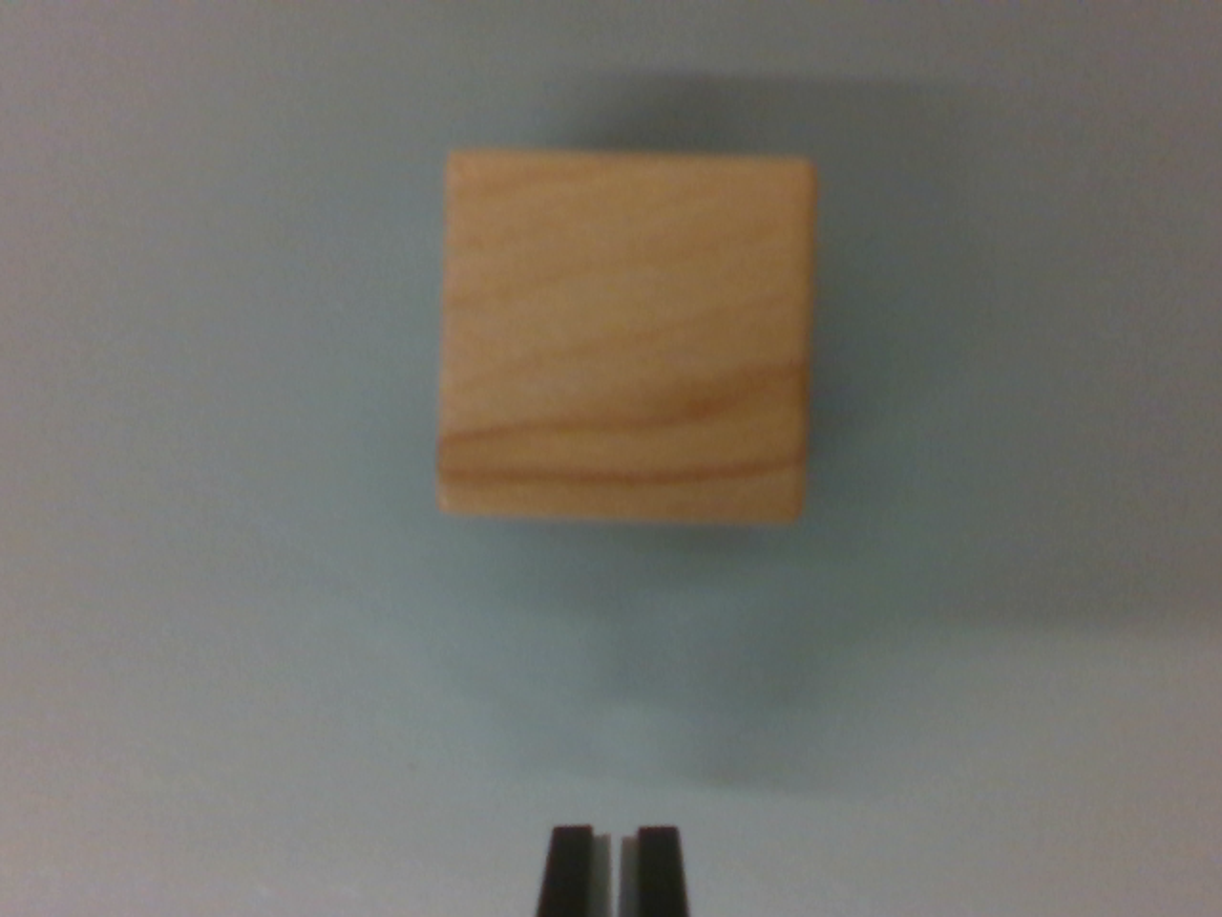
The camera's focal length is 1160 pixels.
Operator: From where this photo was taken, how far away is the small wooden cube? Round it.
Robot: 5 in.
Operator: Verify: width of the small wooden cube > 0.8 in?
Robot: Yes.
